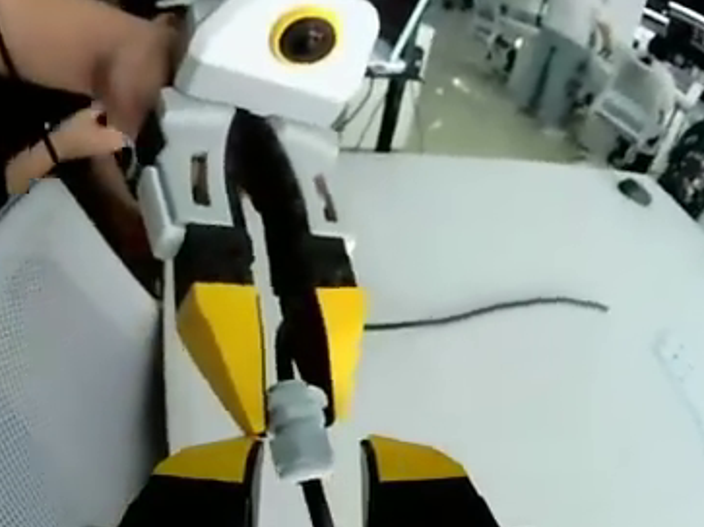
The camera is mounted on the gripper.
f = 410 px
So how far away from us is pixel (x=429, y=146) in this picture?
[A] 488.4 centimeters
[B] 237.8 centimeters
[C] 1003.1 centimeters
B

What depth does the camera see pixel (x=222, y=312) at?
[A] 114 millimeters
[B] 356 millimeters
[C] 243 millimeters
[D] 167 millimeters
A

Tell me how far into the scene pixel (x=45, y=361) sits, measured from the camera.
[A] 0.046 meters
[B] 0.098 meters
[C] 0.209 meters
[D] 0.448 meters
C

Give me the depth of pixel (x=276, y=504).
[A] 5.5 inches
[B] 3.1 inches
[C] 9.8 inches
C

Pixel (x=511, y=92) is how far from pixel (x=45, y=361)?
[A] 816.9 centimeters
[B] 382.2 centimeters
B

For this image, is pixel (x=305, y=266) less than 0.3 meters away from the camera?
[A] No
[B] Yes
B

